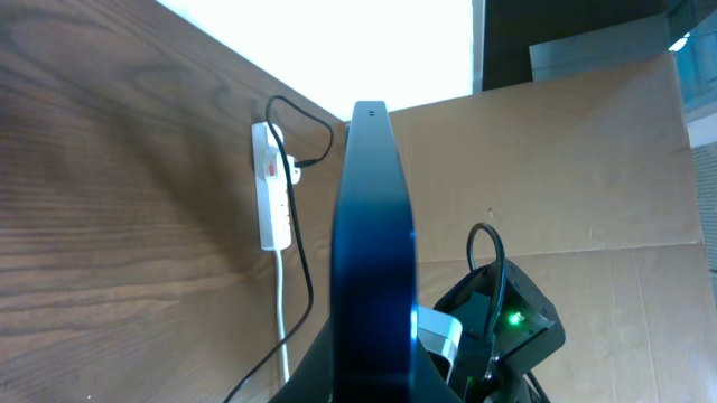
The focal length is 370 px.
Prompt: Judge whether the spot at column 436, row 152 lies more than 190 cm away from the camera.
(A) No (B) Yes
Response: A

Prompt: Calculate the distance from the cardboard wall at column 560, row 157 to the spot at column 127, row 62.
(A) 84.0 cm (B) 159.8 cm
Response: A

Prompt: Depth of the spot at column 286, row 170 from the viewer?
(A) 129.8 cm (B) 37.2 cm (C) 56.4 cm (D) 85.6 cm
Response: C

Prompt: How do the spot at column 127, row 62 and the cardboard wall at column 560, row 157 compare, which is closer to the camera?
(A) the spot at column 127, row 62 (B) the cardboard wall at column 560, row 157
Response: A

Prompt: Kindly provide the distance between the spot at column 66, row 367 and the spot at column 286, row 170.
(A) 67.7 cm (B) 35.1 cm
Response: B

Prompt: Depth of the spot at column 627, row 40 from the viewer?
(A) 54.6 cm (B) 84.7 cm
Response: B

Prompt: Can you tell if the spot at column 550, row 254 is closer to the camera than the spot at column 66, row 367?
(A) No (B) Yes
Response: A

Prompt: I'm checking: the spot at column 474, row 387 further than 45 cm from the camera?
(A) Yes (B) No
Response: B

